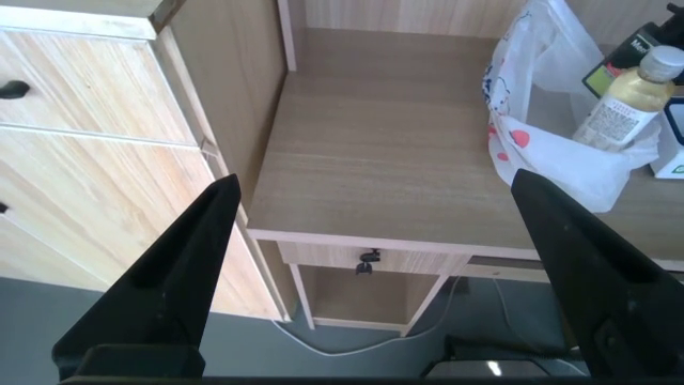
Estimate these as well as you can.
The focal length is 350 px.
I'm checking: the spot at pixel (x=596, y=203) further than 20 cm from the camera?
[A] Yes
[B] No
[A] Yes
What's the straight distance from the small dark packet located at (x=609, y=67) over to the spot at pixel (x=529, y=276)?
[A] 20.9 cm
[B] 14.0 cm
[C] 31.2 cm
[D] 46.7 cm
[C] 31.2 cm
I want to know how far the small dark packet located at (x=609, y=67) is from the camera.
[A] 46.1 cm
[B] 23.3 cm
[A] 46.1 cm
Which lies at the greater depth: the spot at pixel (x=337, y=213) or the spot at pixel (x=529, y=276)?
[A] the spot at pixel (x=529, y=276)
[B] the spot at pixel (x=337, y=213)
[A] the spot at pixel (x=529, y=276)
